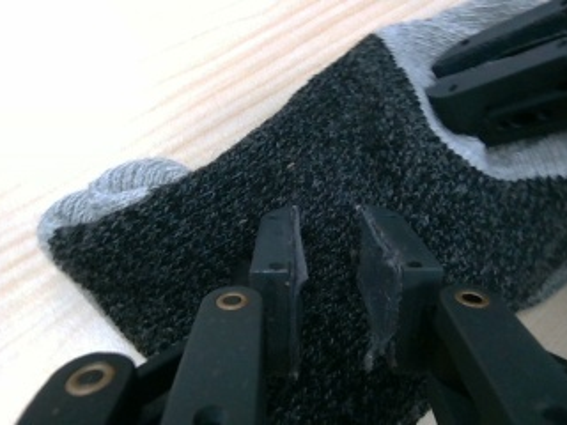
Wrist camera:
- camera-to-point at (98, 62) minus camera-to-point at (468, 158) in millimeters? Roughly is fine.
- 59 mm
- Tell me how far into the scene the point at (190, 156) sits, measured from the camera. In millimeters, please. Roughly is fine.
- 169 mm
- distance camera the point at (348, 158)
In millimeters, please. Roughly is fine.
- 113 mm
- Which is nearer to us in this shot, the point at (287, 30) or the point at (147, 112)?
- the point at (147, 112)
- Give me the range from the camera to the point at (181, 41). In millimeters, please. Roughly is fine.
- 195 mm
